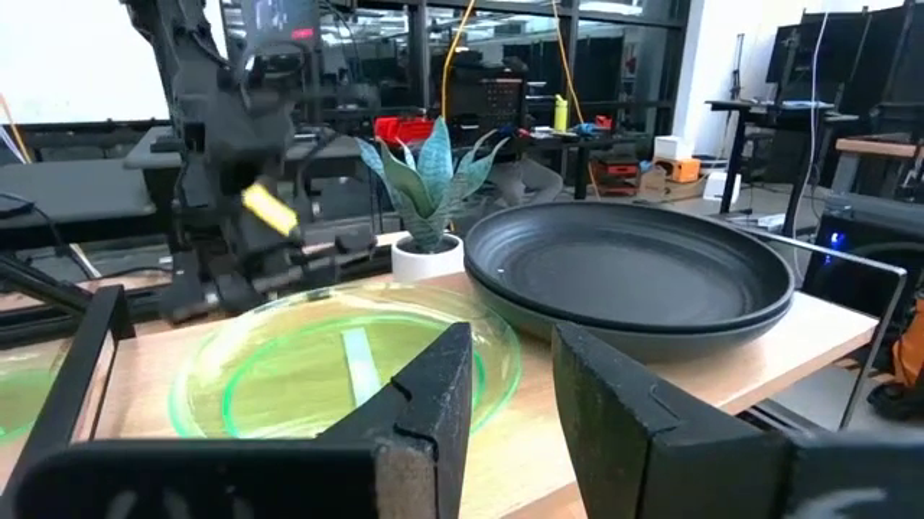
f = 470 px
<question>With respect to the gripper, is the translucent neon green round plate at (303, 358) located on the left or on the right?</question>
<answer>Going by the photo, left.</answer>
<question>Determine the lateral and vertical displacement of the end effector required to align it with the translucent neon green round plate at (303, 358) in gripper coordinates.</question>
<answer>It's 100 mm left and 81 mm down in the gripper's frame.</answer>
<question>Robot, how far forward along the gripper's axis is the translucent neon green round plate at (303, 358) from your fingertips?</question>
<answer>Looks like 119 mm.</answer>
